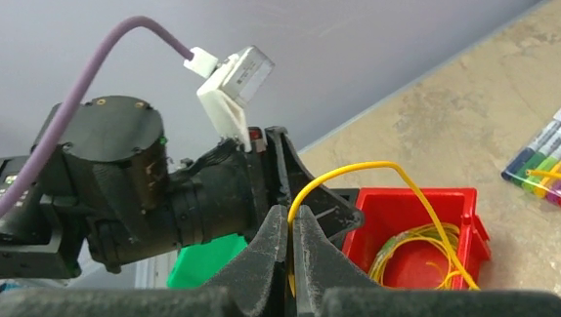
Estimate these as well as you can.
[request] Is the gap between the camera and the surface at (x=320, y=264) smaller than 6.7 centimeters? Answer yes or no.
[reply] no
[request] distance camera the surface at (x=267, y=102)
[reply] 66.3 centimeters
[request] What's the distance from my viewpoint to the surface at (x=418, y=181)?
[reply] 51.3 centimeters
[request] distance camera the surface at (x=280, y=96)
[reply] 65.9 centimeters
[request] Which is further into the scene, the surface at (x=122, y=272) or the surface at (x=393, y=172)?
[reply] the surface at (x=122, y=272)
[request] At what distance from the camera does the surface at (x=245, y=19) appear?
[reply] 57.4 centimeters
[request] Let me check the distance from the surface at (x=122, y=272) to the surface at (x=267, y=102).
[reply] 39.3 centimeters
